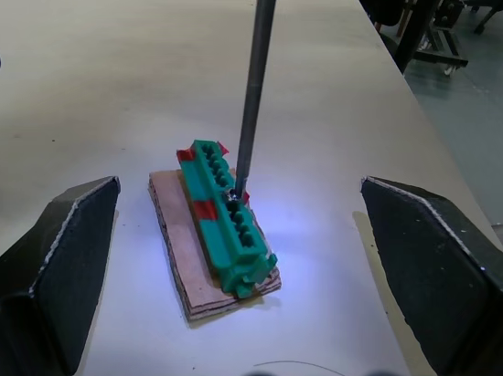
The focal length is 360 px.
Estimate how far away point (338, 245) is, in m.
0.107
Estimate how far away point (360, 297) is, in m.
0.095
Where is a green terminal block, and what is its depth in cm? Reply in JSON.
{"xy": [242, 258], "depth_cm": 9.0}
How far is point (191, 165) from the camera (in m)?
0.119
